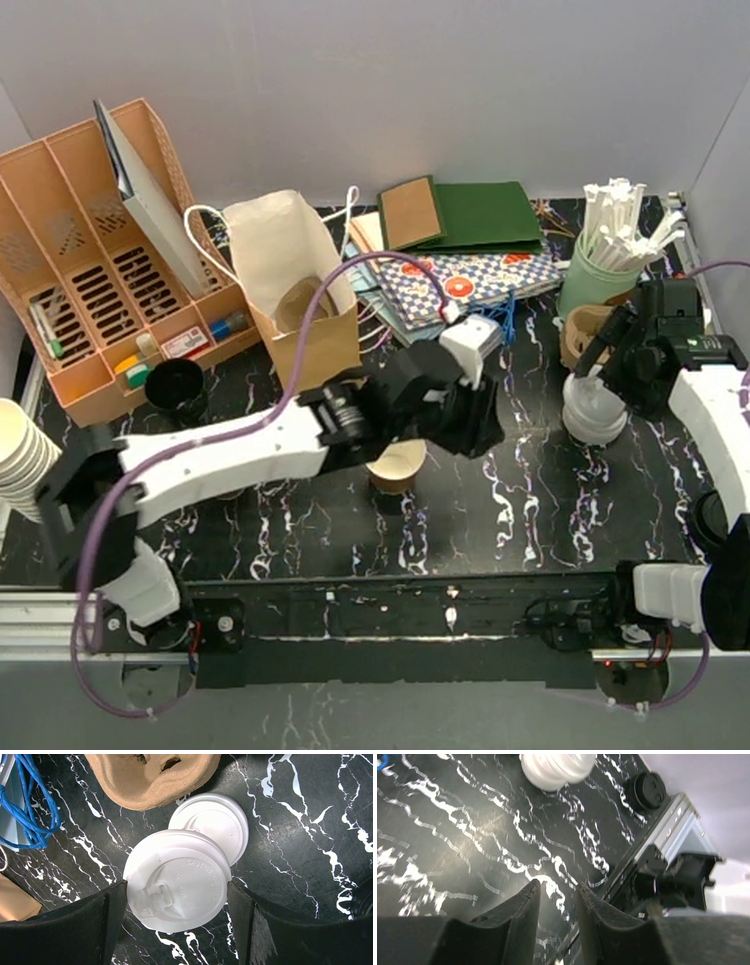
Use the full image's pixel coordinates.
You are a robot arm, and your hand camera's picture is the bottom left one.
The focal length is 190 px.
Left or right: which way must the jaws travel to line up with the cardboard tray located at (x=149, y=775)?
left
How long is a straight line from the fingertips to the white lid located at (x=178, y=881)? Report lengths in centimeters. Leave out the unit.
0.9
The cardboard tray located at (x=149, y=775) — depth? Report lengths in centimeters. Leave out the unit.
19.0
